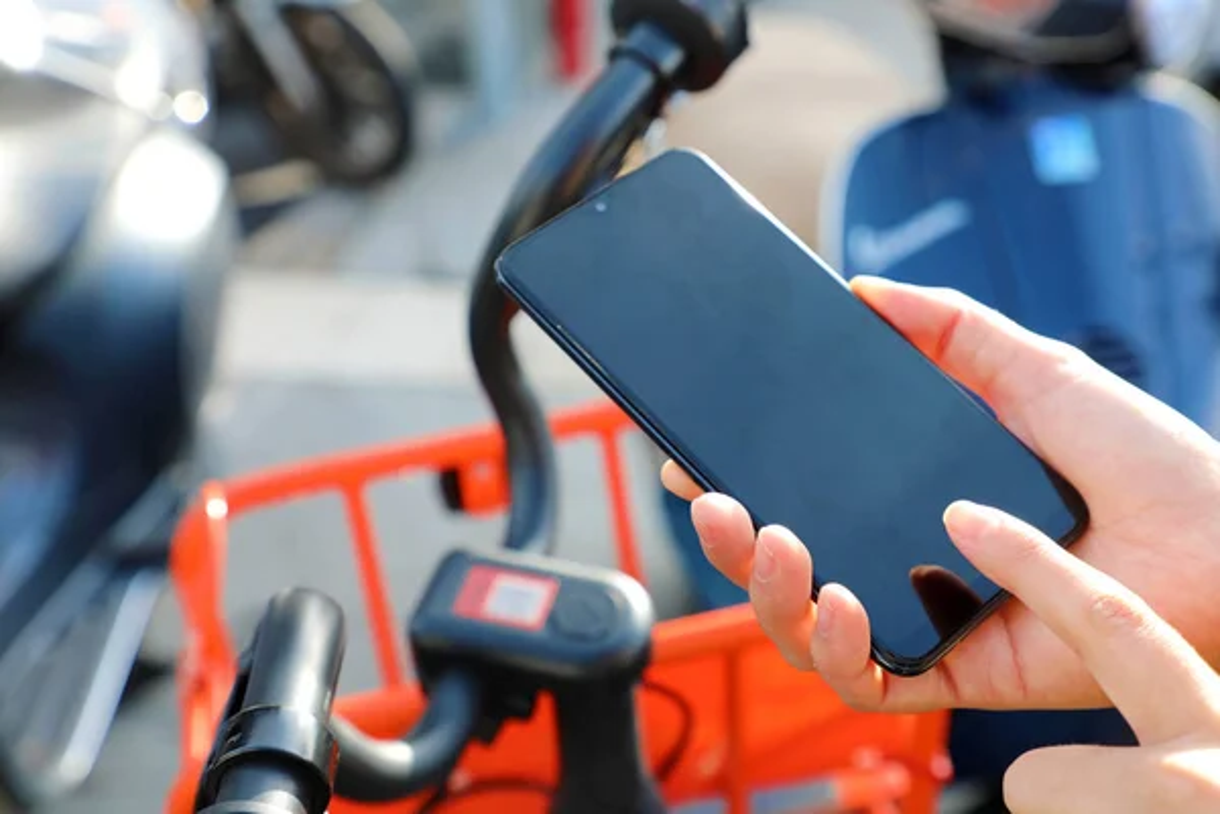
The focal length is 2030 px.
* **the black smartphone located at 785,391 grasp width:** 65 mm
* **physical length of the black smartphone located at 785,391:** 153 mm
* **depth reading for the black smartphone located at 785,391:** 544 mm
